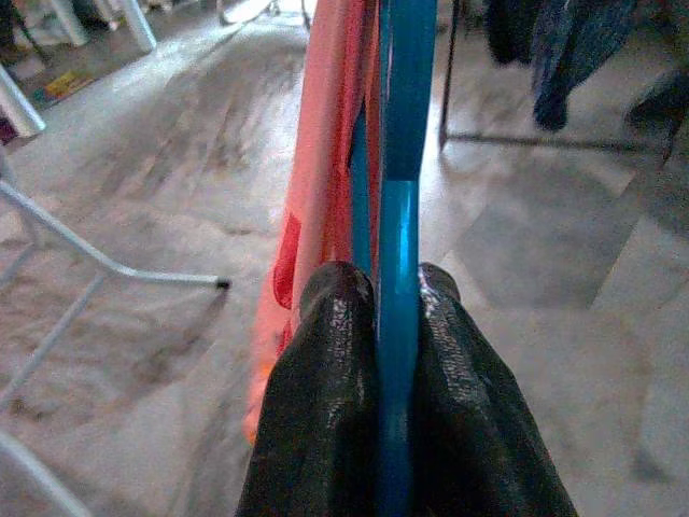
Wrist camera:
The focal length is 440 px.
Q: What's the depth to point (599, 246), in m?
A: 0.939 m.
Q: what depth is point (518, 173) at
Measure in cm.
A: Approximately 111.5 cm.
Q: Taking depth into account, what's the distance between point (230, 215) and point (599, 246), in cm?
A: I'd say 86.2 cm.
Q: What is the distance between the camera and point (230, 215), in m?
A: It's roughly 1.118 m from the lens.
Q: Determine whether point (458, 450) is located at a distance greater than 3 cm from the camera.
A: yes
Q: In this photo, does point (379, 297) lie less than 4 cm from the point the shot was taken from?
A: no
